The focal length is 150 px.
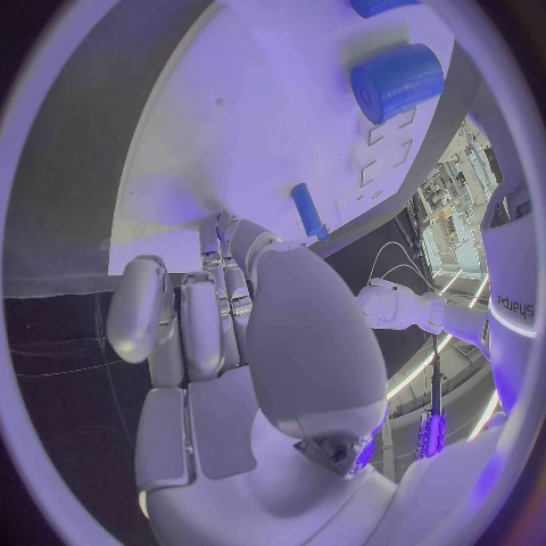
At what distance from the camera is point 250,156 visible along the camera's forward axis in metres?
0.100

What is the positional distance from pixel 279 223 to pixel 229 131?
5.58 inches

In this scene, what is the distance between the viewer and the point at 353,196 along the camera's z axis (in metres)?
0.206

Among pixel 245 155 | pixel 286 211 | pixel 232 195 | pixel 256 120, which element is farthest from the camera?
pixel 286 211

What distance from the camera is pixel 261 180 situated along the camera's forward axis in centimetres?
12.6

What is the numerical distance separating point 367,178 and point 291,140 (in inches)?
4.04

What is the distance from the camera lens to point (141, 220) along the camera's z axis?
0.339ft

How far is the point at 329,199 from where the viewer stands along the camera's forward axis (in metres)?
0.198

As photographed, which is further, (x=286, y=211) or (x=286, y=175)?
(x=286, y=211)

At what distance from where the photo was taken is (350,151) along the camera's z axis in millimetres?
125

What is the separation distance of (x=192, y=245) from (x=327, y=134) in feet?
0.557

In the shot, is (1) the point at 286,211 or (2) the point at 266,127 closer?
(2) the point at 266,127

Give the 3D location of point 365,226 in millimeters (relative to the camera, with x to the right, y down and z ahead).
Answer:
(365, -135, 496)

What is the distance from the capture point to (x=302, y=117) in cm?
8.2

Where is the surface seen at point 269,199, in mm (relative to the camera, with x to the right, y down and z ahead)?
(1, -61, 156)

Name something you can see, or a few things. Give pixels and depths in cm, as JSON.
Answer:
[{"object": "small blue pin", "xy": [308, 212], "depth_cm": 12.5}]

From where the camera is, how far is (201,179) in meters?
0.101

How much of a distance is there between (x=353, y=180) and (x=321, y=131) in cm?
10.3
